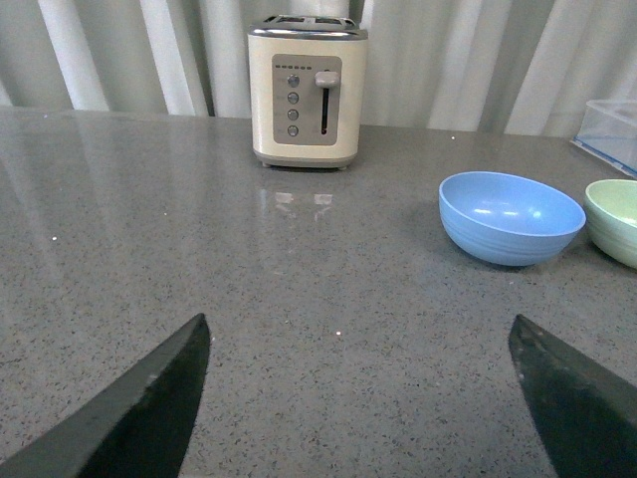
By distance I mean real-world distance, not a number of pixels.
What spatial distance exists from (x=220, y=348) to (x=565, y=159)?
0.657m

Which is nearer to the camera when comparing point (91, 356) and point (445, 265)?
point (91, 356)

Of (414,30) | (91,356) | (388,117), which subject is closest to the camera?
(91,356)

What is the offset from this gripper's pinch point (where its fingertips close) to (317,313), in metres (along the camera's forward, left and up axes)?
(0.220, 0.010, -0.034)

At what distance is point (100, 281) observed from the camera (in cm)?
34.4

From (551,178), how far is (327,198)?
352mm

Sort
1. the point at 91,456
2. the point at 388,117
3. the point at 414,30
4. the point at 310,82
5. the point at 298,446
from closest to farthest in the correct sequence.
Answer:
1. the point at 91,456
2. the point at 298,446
3. the point at 310,82
4. the point at 414,30
5. the point at 388,117

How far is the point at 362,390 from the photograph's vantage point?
0.854 feet

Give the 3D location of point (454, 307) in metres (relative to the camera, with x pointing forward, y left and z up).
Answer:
(0.334, -0.115, -0.053)

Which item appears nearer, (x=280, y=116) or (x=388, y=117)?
(x=280, y=116)

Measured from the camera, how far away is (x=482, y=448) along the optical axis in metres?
0.230

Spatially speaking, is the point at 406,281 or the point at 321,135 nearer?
the point at 406,281

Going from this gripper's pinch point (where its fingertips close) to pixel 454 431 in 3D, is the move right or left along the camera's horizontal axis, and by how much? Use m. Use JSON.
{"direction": "right", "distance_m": 0.074}

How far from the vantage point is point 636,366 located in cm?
28.7

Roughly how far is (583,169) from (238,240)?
1.837 ft

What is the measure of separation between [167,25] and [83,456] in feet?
2.619

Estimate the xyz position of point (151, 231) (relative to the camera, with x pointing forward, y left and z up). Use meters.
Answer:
(0.417, 0.175, 0.014)

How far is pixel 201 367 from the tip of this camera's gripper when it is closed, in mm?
38

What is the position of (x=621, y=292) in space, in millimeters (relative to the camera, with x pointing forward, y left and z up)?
(360, -278, -43)

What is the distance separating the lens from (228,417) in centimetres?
23.9

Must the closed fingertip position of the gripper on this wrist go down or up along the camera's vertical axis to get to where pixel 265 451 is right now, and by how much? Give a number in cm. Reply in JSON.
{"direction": "down", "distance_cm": 9.5}

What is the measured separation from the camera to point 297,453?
0.223 metres

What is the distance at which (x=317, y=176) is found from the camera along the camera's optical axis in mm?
560

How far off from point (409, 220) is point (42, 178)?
0.479 metres

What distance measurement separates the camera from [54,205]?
45.8 cm

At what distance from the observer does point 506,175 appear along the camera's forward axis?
0.435 meters

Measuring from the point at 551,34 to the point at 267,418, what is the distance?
757mm
